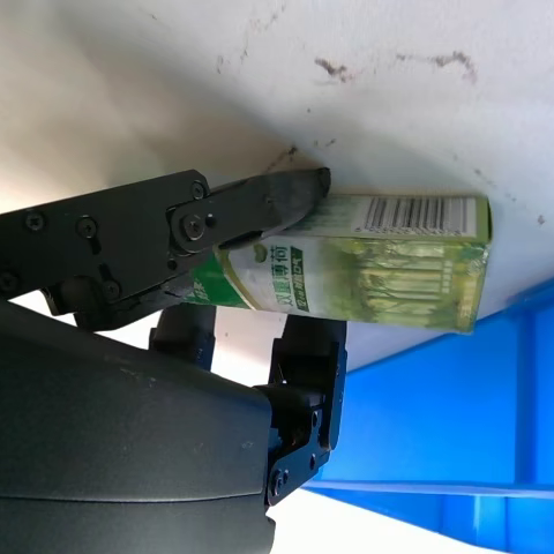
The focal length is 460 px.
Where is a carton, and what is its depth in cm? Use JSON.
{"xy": [369, 260], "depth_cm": 13.0}
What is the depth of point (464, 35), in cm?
9.7
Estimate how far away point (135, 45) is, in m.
0.119
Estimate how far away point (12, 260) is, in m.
0.073
